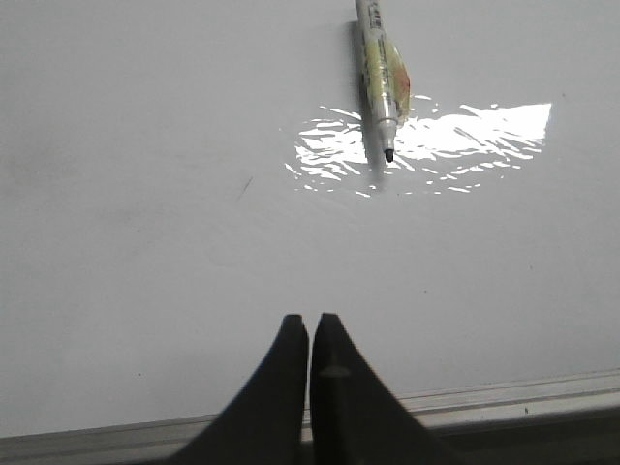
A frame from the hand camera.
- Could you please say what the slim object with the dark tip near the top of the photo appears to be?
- It appears to be a marker or pen with its tip exposed.
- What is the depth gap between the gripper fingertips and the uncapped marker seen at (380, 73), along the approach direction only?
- 20.3 centimeters.
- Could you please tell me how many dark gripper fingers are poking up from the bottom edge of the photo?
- Two gripper fingers.
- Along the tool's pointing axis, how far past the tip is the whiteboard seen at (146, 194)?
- 17.2 centimeters.
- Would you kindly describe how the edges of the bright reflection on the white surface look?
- The edges of the reflection look wavy and broken into rippled streaks.
